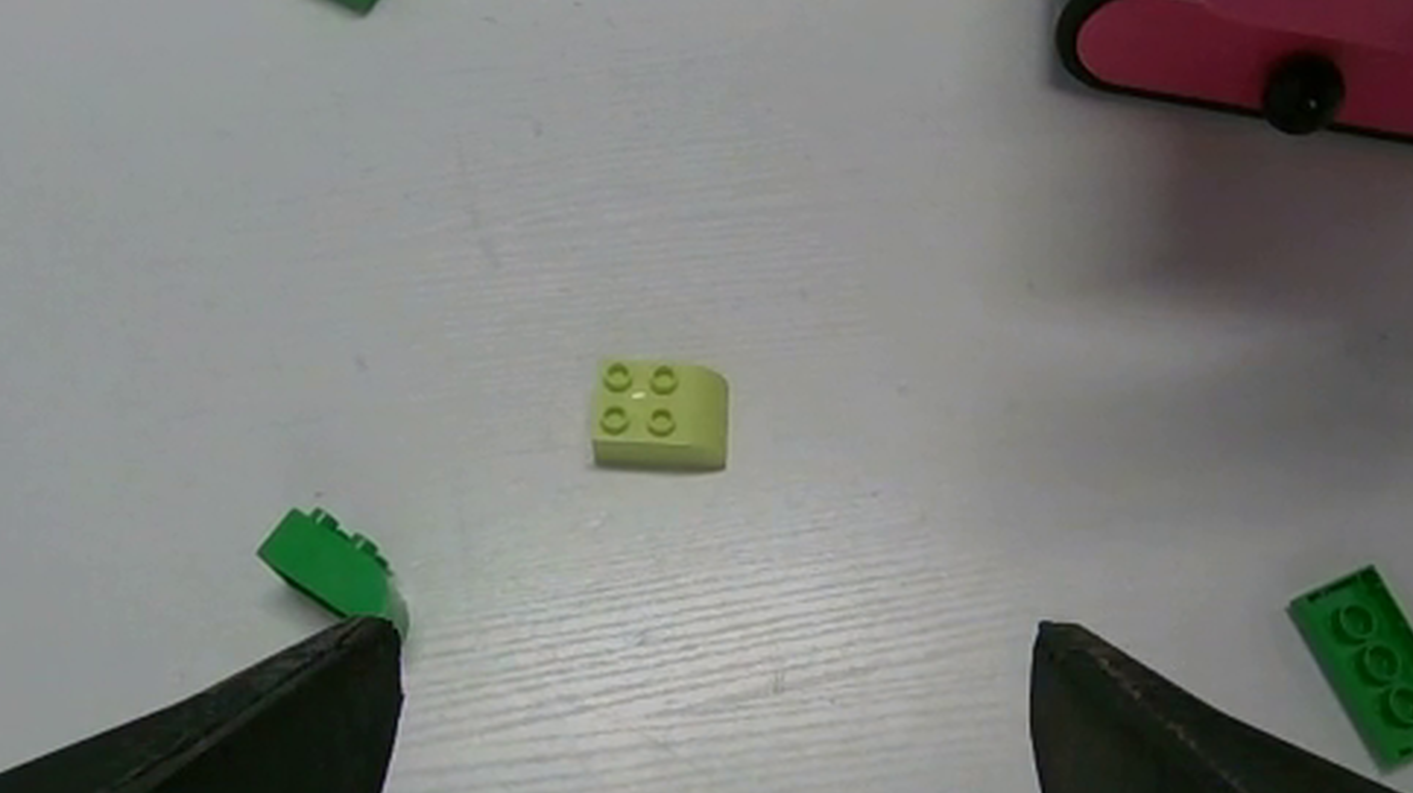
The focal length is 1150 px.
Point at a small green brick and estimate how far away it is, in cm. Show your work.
Pixel: (329, 563)
Edges: (322, 606), (367, 538)
Span in the image = sqrt((367 - 322)^2 + (606 - 538)^2) = 82 px
Real span: about 2.5 cm
Distance = focal length * real span / span in the image = 1150 * 2.5 / 82 = 35.1 cm
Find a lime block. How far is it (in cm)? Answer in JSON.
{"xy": [659, 416], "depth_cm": 40.0}
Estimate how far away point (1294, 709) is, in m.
0.400
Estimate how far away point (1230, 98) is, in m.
0.475
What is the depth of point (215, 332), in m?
0.419
